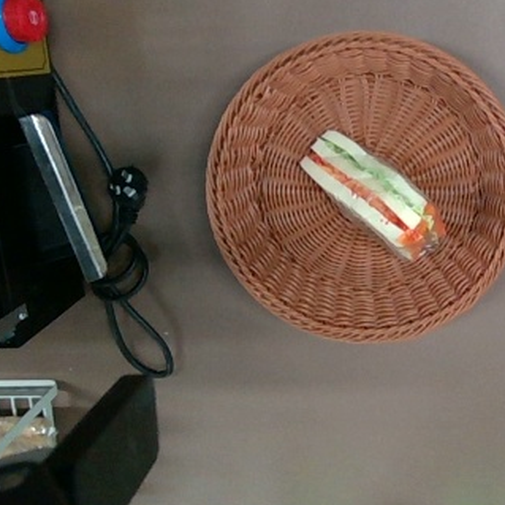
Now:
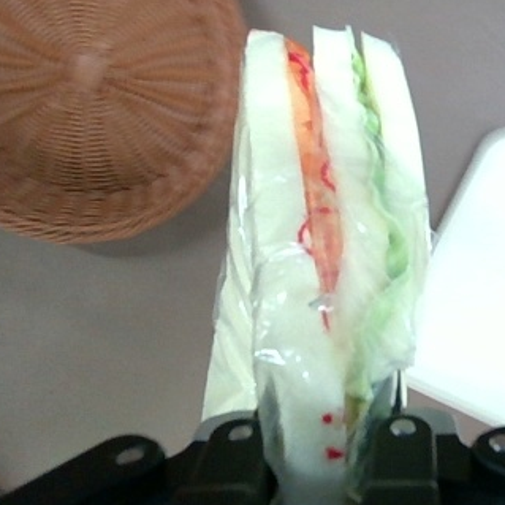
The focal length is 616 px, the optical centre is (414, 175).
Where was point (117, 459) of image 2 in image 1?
on the gripper
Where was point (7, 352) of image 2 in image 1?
[386, 430]
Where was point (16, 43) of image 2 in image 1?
[301, 189]
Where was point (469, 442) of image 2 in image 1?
out of view
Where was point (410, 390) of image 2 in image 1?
out of view
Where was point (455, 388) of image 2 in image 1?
out of view
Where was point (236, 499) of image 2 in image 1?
on the gripper
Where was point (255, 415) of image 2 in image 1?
on the gripper
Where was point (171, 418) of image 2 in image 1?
out of view
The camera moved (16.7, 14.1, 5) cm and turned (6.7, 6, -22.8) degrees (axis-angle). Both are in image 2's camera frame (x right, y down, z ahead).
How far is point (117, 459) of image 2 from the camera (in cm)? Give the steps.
Match in image 1: it moves with the camera, so can't triangulate
Depth ≈ 10.4 cm
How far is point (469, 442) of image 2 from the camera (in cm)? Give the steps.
Match in image 1: out of view, so can't triangulate
Depth ≈ 60.9 cm
